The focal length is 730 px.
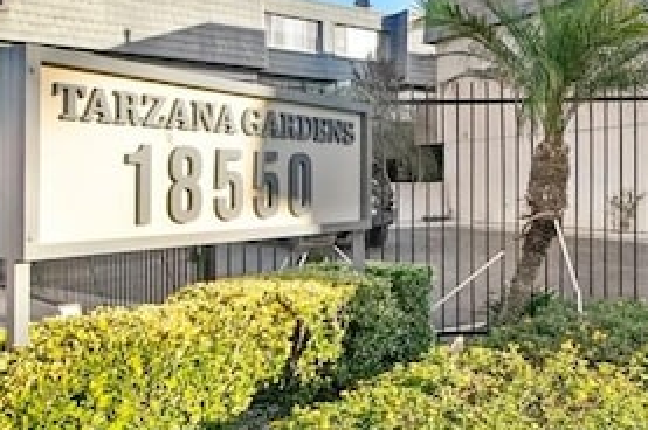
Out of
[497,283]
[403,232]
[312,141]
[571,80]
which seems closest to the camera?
[312,141]

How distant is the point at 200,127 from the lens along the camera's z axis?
4.20 m

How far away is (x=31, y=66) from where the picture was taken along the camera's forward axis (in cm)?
341

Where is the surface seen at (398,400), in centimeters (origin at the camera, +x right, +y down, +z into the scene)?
(33, 79, 307)

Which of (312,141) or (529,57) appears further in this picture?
(529,57)

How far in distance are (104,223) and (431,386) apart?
5.64ft

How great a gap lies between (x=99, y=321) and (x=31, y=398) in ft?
1.94

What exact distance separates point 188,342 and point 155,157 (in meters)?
1.03

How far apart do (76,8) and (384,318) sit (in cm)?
1972

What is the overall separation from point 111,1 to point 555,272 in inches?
645

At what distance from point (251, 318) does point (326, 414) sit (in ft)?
3.24

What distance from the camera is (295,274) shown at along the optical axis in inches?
201

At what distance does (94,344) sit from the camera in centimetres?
320

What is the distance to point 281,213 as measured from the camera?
15.3 feet

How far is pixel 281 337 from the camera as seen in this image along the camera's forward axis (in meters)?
4.01

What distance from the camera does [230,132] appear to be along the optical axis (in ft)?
14.3

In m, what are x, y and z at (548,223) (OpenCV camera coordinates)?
(1.95, 0.07, 6.07)

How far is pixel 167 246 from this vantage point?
13.1ft

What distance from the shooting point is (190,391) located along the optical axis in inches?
137

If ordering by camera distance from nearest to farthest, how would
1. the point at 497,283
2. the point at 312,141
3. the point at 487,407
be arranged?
the point at 487,407 → the point at 312,141 → the point at 497,283

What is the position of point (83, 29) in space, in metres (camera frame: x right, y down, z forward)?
(-6.41, -5.15, 22.19)

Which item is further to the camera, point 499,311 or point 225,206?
point 499,311

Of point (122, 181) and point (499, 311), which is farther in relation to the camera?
point (499, 311)
